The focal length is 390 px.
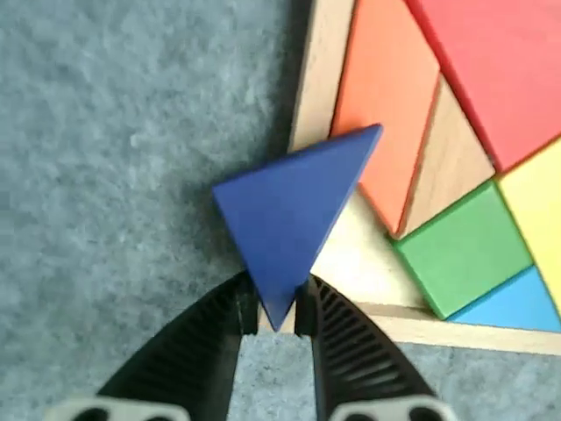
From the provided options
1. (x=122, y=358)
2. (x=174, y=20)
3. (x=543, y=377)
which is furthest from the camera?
(x=543, y=377)

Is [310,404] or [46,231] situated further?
[310,404]

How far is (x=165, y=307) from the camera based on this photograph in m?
0.12

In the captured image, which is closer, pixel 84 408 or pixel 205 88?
pixel 84 408

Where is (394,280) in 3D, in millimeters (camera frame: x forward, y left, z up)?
(132, -35, -23)

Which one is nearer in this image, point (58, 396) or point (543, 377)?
point (58, 396)

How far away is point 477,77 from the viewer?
106 millimetres

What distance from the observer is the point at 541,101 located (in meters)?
0.11

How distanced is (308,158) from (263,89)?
0.03 m

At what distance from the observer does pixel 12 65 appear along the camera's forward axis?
3.86 inches

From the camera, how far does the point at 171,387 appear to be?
8.0 centimetres

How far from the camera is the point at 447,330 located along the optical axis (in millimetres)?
134

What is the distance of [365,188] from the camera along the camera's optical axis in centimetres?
11.3

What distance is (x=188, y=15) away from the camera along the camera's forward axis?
0.10m

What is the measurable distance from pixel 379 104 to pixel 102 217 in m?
0.08

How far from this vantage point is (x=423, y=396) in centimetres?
7.6

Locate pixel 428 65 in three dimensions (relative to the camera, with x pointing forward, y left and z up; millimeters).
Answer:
(104, -36, 38)

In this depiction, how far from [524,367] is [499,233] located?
70 millimetres

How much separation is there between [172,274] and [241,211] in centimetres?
3.7

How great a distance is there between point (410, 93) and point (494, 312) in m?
0.08

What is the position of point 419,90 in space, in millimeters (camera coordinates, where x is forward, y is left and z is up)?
(106, -34, 32)

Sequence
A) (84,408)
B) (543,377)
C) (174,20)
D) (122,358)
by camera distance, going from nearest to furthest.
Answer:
(84,408) → (174,20) → (122,358) → (543,377)

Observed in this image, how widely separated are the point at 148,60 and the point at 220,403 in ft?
0.28
